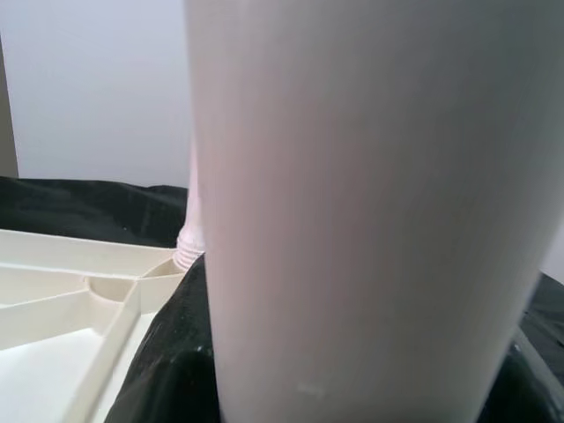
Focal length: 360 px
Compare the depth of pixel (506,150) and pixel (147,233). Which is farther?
pixel (147,233)

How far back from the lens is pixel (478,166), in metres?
0.048 metres

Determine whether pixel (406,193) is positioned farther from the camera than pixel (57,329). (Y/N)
N

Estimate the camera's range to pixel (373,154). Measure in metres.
0.047 metres

